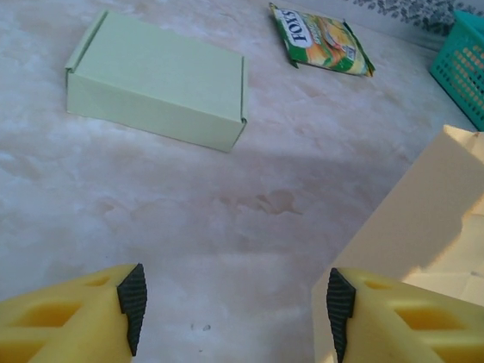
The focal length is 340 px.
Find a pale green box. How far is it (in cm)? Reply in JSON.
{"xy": [139, 76], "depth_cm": 28.5}
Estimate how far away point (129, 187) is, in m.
0.26
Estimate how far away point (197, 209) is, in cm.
27.3
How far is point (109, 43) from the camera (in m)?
0.30
